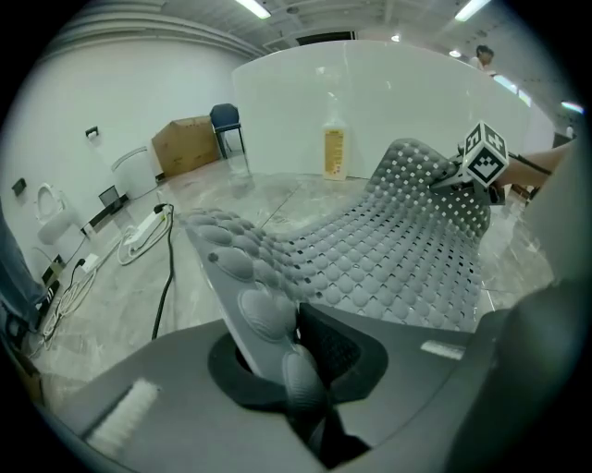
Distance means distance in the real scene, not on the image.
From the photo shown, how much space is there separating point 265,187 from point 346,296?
1.603ft

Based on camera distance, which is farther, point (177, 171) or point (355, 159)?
point (177, 171)

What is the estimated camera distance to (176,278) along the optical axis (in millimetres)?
224

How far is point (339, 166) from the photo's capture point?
49.2 centimetres

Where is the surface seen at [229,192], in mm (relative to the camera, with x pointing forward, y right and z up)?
(536, -276, 177)

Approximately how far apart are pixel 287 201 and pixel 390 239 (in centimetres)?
29.5

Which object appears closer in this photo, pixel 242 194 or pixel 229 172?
pixel 242 194

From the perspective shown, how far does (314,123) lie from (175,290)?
0.69 metres

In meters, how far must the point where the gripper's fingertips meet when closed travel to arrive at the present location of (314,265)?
0.12

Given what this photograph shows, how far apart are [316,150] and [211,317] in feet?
2.13

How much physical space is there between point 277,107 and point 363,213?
1.873 feet

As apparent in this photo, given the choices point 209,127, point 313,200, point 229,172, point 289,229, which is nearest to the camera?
point 289,229

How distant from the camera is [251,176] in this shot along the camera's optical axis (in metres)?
0.68

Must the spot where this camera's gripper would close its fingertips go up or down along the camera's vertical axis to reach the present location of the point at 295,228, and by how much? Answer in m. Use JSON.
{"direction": "up", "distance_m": 0.068}

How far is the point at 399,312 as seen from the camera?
0.15m

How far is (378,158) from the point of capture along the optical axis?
47.4cm

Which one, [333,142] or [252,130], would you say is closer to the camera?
[333,142]

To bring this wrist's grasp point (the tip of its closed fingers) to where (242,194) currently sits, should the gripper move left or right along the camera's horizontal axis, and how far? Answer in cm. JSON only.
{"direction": "left", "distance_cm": 21.1}

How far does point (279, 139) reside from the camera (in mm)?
569

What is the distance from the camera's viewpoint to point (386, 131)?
39.6cm

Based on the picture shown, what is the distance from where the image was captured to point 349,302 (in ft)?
0.57

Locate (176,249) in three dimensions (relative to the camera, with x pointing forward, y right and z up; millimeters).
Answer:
(292, -307, -38)

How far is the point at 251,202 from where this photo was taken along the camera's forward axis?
435 millimetres

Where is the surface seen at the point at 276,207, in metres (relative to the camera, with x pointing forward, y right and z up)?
(0.394, -0.058, 0.080)

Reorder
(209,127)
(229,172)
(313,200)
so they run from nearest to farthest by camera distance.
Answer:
(313,200)
(229,172)
(209,127)

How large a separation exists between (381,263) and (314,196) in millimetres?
291

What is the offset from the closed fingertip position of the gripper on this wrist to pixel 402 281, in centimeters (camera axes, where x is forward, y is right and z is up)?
(7.2, 15.9, -1.9)
